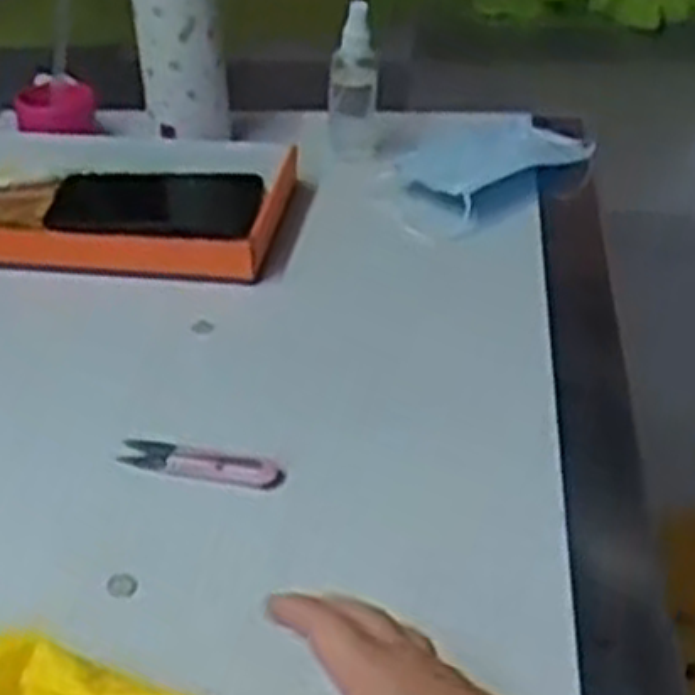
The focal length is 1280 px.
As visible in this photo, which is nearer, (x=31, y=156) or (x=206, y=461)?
(x=206, y=461)

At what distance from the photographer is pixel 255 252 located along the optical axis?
933 millimetres

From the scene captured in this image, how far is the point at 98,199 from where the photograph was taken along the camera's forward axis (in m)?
1.06

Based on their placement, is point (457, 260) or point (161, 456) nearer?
point (161, 456)

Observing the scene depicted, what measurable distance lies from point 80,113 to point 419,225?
1.047ft

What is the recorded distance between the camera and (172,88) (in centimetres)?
104.3

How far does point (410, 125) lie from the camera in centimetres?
109.7

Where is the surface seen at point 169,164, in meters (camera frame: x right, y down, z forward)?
(-0.145, -0.150, 1.039)

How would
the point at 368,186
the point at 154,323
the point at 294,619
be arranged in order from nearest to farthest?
1. the point at 294,619
2. the point at 154,323
3. the point at 368,186

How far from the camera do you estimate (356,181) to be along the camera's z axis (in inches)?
41.33

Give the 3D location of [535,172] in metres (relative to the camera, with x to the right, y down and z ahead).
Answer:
(0.152, -0.142, 1.034)

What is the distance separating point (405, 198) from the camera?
990 millimetres

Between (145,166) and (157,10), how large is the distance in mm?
126

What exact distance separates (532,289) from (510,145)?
0.561 feet

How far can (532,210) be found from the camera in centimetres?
97.0

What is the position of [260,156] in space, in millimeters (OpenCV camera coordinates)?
(-70, -154, 1022)

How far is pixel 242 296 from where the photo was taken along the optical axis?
917 mm

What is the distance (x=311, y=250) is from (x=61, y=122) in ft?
0.91

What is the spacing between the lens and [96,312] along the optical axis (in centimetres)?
91.2

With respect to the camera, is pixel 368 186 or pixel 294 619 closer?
pixel 294 619

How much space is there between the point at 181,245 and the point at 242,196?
0.359 feet

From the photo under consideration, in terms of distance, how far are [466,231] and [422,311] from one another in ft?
0.23

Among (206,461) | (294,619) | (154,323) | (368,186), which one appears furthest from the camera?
(368,186)
